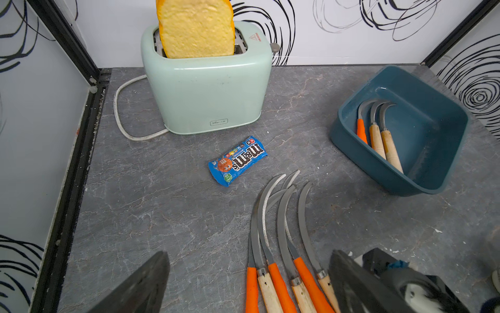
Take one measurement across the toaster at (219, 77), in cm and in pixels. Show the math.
Physical size: about 20.6 cm
Opposite edges: (149, 80), (269, 75)
Apparent size = sqrt((269 - 149)^2 + (80 - 75)^2) = 120 px
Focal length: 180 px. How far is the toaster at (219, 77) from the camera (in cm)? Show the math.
Distance = focal length * physical size / apparent size = 180 * 20.6 / 120 = 30.9 cm
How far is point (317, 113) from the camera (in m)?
0.486
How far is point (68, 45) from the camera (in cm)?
40.3
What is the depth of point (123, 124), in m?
0.388
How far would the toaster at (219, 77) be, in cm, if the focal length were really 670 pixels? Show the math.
Distance = focal length * physical size / apparent size = 670 * 20.6 / 120 = 115.0 cm
